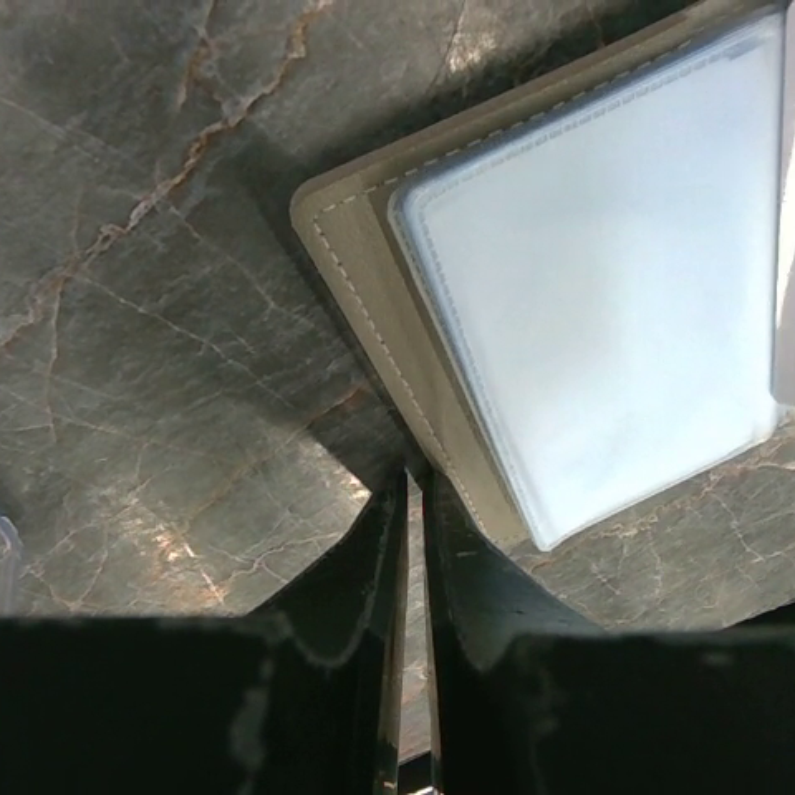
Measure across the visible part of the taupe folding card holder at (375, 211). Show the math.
Actual span ≈ 6.9 cm
Edges: (385, 384), (775, 205)
Apparent span = √((775 - 385)² + (384 - 205)²) = 429 px
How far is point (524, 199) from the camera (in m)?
0.102
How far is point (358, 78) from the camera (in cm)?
9.2
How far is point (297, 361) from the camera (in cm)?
12.1
